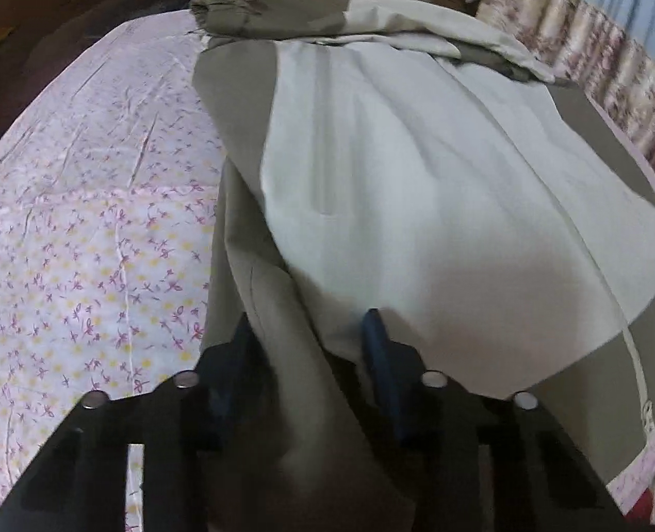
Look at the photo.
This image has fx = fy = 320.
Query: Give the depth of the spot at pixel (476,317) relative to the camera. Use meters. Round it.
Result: 0.13
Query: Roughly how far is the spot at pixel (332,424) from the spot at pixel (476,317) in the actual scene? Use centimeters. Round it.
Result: 8
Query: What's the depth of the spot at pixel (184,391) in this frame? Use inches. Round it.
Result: 3
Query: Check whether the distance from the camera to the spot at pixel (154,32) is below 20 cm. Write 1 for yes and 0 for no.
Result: 0
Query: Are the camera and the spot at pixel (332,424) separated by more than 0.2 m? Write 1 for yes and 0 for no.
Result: 0
